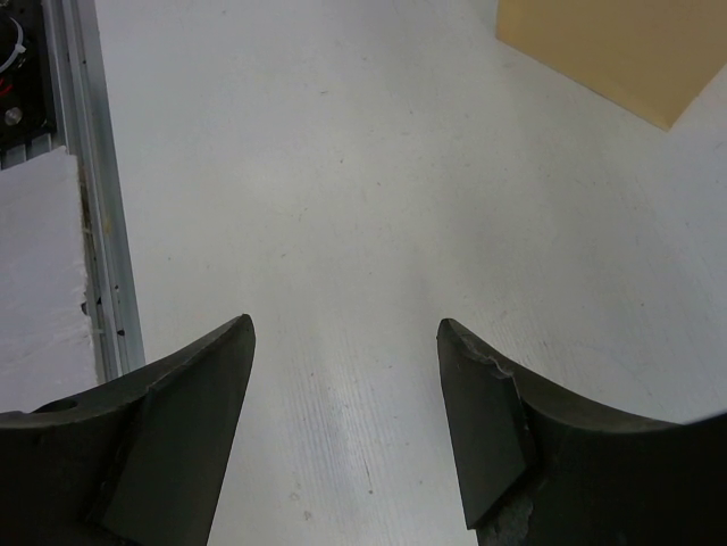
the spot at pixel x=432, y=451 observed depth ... 30 cm
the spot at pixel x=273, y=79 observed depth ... 39 cm
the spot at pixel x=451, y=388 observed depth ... 13 cm
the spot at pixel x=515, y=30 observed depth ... 33 cm
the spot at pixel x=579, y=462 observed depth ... 5 cm
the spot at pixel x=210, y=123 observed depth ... 39 cm
